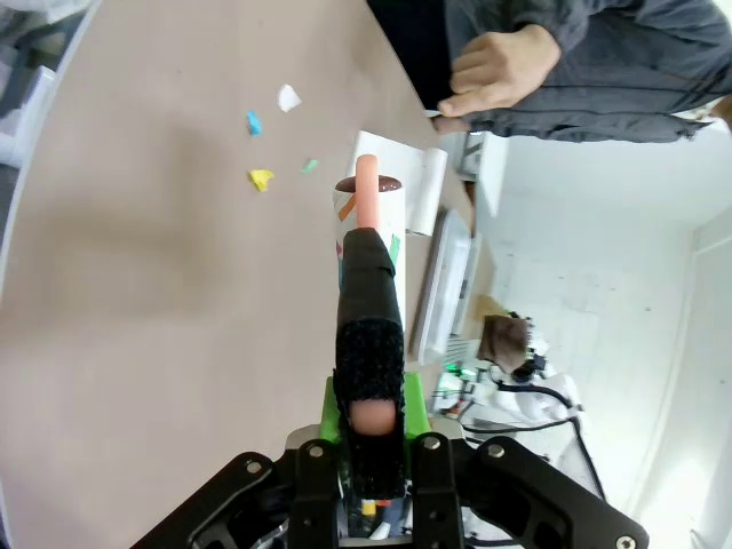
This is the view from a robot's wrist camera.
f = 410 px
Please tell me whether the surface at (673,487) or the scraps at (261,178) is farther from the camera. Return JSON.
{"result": "surface at (673,487)"}
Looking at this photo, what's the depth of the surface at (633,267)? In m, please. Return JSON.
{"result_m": 3.58}
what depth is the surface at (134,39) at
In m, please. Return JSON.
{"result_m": 0.18}
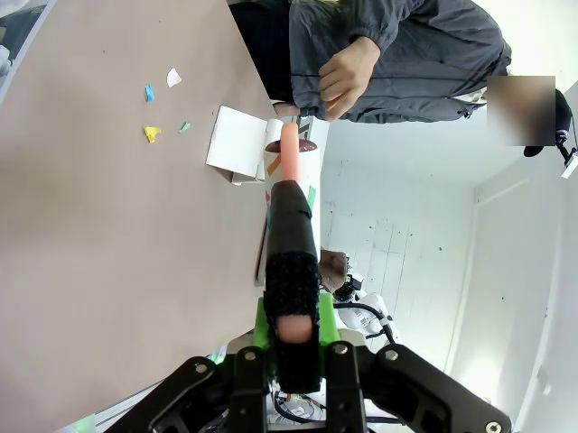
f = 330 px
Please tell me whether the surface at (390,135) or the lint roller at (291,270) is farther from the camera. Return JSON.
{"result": "surface at (390,135)"}
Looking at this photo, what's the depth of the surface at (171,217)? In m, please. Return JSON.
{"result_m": 0.42}
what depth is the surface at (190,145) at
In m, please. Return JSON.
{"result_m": 0.43}
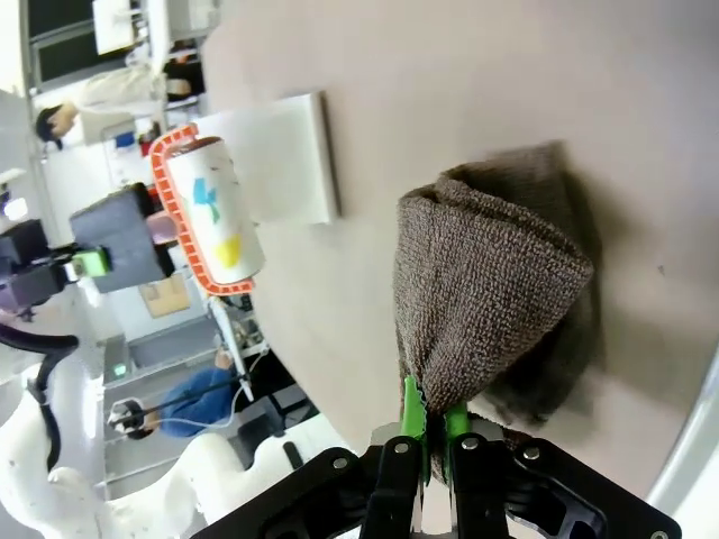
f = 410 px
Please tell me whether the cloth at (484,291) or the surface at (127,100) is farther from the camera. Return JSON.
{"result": "surface at (127,100)"}
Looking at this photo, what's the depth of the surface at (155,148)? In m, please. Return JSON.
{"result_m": 0.25}
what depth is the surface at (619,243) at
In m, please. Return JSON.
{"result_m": 0.13}
